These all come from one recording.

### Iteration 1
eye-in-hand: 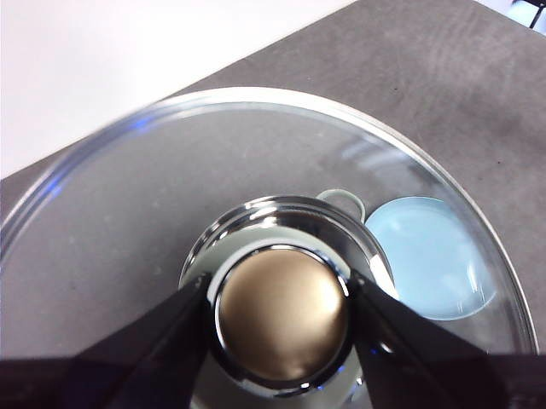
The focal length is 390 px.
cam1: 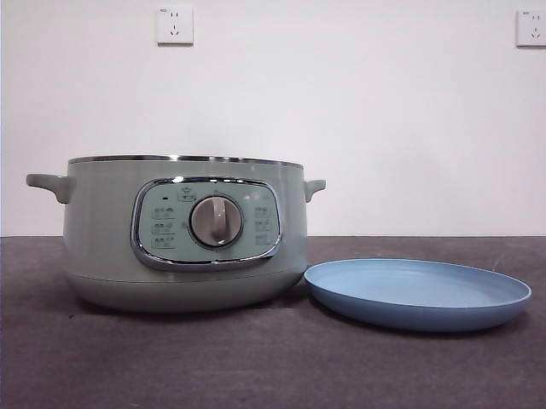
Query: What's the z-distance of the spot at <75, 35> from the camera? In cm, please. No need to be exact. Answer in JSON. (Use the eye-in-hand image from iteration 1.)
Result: {"estimate_cm": 64}

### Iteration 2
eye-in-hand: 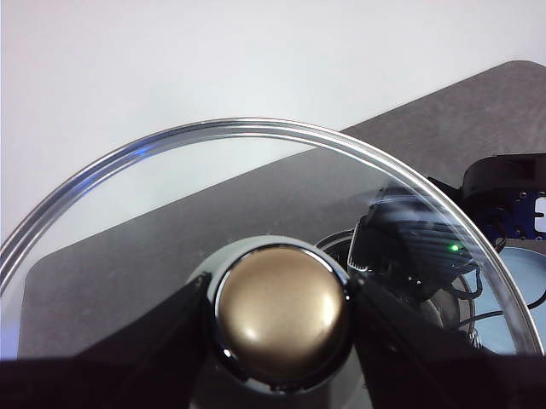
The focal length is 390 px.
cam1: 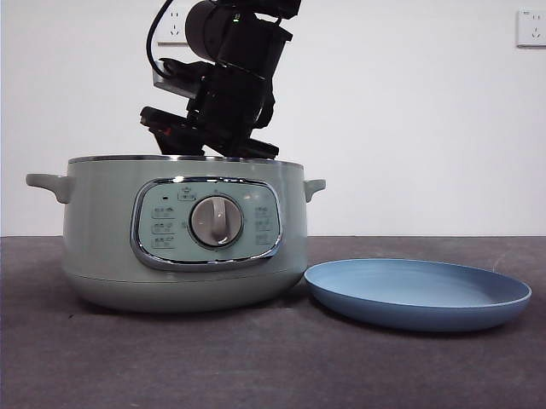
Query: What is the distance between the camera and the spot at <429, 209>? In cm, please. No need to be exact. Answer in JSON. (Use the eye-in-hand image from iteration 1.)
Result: {"estimate_cm": 62}
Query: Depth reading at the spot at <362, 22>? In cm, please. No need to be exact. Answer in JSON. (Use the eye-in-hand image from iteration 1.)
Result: {"estimate_cm": 94}
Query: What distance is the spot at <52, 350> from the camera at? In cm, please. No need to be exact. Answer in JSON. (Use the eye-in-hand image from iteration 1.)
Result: {"estimate_cm": 54}
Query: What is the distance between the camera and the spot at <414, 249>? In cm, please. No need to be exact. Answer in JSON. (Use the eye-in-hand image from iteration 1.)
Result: {"estimate_cm": 58}
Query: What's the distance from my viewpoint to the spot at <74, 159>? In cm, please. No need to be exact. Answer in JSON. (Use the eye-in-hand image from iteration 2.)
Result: {"estimate_cm": 81}
